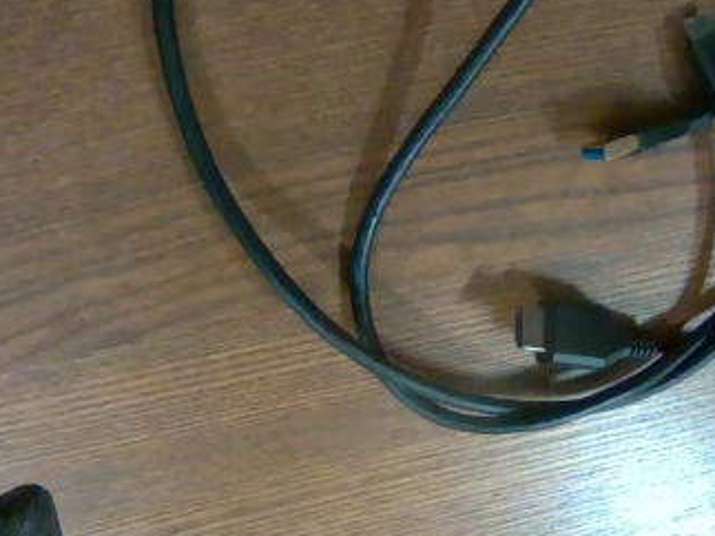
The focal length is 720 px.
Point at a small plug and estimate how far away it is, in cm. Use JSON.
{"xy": [578, 335], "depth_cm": 22.3}
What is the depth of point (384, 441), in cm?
23.2
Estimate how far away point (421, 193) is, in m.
0.220
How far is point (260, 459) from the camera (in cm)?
22.5
